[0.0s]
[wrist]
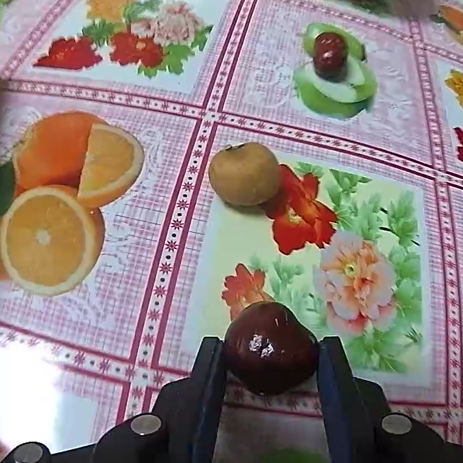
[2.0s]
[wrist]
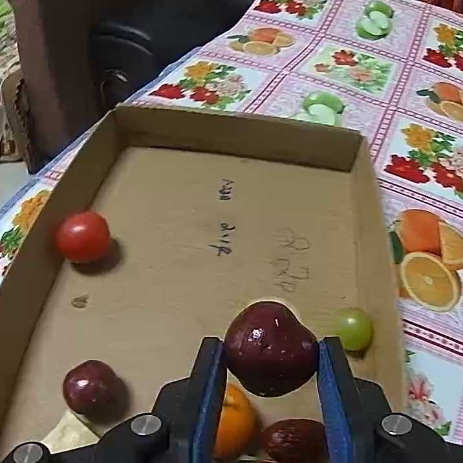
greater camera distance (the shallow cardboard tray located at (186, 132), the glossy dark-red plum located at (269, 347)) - The shallow cardboard tray
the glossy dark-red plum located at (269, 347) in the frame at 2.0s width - 1.2 in
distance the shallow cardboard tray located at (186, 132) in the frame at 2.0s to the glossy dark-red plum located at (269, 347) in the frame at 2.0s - 9.4 in
